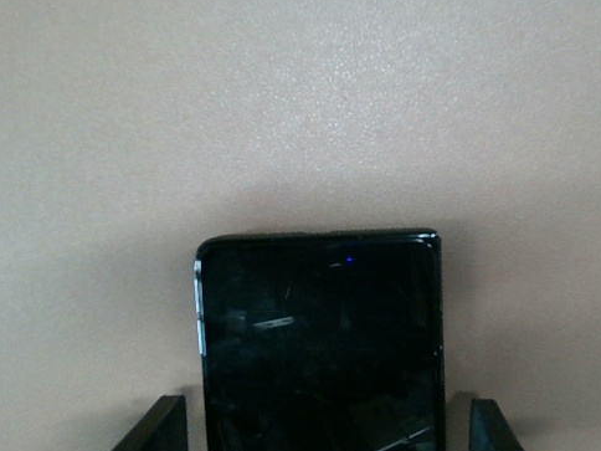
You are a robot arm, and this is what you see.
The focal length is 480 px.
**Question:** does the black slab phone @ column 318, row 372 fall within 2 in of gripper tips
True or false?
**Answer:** True

